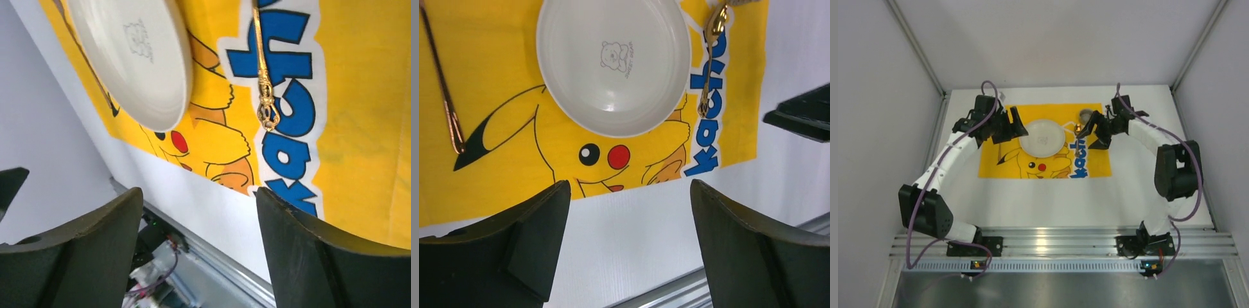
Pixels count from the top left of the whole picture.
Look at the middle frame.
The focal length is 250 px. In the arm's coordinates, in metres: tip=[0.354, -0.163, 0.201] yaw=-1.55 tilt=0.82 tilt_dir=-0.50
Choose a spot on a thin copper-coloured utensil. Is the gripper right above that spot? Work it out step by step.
Thin copper-coloured utensil: at (445, 96)
Spot straight below the gripper: (561, 146)
Error right in the picture ≈ -0.113 m
Error up in the picture ≈ 0.059 m
Picture right, in the arm's axes = (cos(yaw), sin(yaw)) = (cos(-1.55), sin(-1.55)) = (0.021, -1.000)
Picture up, in the arm's axes = (-sin(yaw), cos(yaw)) = (1.000, 0.021)
Move = error right × picture right + error up × picture up = -0.113 × (0.021, -1.000) + 0.059 × (1.000, 0.021) = (0.057, 0.114) m
New position = tip + move = (0.354, -0.163) + (0.057, 0.114) = (0.411, -0.049) m
Distance to move = √(0.057² + 0.114²) = 0.127 m
Lined up (within 0.02 m)? 0.127 ≥ 0.02, so no
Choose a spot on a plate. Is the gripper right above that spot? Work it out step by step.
Plate: at (611, 64)
Spot straight below the gripper: (561, 146)
Error right in the picture ≈ 0.065 m
Error up in the picture ≈ 0.100 m
Picture right, in the arm's axes = (cos(yaw), sin(yaw)) = (cos(-1.55), sin(-1.55)) = (0.021, -1.000)
Picture up, in the arm's axes = (-sin(yaw), cos(yaw)) = (1.000, 0.021)
Move = error right × picture right + error up × picture up = 0.065 × (0.021, -1.000) + 0.100 × (1.000, 0.021) = (0.101, -0.063) m
New position = tip + move = (0.354, -0.163) + (0.101, -0.063) = (0.455, -0.226) m
Distance to move = √(0.101² + (-0.063)²) = 0.119 m
Lined up (within 0.02 m)? 0.119 ≥ 0.02, so no
